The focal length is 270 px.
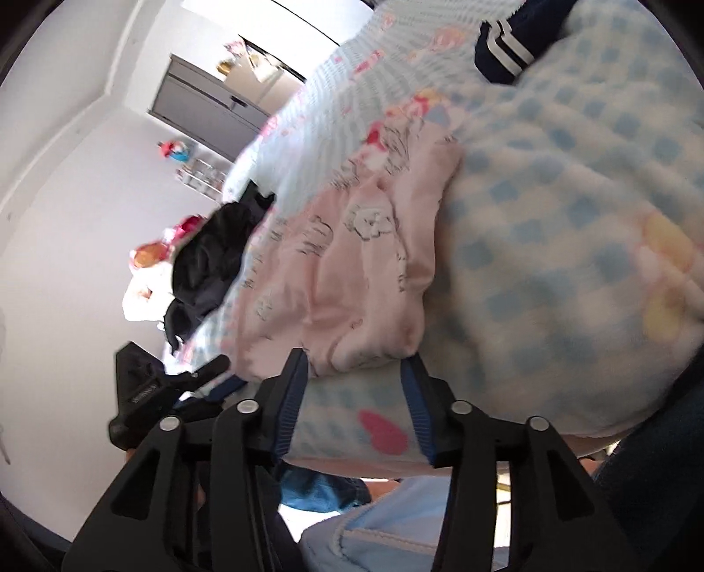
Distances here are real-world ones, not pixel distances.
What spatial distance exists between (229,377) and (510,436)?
294 millimetres

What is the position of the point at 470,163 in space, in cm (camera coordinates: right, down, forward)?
(7.2, -7.4, 13.9)

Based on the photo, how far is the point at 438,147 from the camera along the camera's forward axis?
146 mm

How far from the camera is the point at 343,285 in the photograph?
172 millimetres

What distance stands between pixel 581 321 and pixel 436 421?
0.070m

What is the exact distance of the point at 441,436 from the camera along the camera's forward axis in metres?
0.069

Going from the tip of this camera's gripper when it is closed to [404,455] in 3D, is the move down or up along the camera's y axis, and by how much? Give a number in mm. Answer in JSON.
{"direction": "down", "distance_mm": 61}

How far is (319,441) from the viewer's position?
0.189 metres

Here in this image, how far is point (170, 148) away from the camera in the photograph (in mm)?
2247

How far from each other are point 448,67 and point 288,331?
374 mm

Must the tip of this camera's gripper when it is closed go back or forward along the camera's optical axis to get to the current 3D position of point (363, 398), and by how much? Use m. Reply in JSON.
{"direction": "forward", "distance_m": 0.029}

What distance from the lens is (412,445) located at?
0.417ft

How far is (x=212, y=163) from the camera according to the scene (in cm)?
261.8

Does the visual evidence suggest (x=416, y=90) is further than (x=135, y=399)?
Yes

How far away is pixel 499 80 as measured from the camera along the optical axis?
0.164 m

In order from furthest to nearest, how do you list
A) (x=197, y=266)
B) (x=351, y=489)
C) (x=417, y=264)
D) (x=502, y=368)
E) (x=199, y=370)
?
(x=197, y=266)
(x=351, y=489)
(x=199, y=370)
(x=417, y=264)
(x=502, y=368)

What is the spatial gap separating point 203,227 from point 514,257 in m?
0.613

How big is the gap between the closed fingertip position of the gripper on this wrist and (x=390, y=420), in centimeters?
4.6

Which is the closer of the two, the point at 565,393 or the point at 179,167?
the point at 565,393

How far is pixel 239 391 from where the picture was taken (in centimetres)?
28.5

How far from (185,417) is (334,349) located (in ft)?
0.766

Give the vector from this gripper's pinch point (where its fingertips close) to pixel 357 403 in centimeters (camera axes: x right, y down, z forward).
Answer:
(0.4, 3.7, 3.1)

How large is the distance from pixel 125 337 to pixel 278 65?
2.503 m

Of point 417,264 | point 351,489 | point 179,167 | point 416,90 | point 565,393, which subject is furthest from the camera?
point 179,167

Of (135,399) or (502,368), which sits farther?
(135,399)

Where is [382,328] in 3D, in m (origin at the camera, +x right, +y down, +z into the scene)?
(0.015, 0.019, 0.126)

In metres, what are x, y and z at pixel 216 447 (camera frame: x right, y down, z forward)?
(-0.037, 0.044, 0.058)
